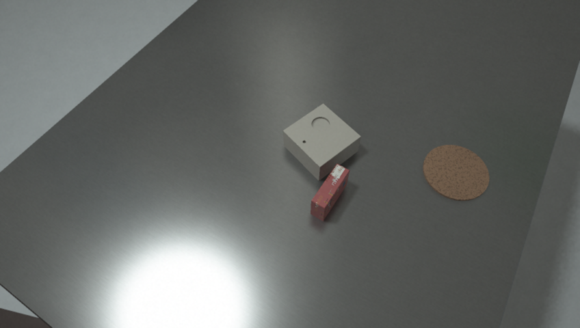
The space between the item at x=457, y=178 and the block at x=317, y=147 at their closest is 10.6 centimeters.
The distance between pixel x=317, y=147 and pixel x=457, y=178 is 22.5 centimeters.
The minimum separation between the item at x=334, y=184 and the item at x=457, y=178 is 12.4 centimeters.
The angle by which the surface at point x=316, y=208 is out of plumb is 0°.
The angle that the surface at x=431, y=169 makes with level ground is 0°.
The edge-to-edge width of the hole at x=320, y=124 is 2.9 centimeters.
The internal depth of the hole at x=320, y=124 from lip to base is 0.4 centimeters.
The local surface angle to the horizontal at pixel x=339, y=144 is 0°.
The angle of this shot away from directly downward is 31°.
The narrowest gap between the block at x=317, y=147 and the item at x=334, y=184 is 1.3 centimeters.
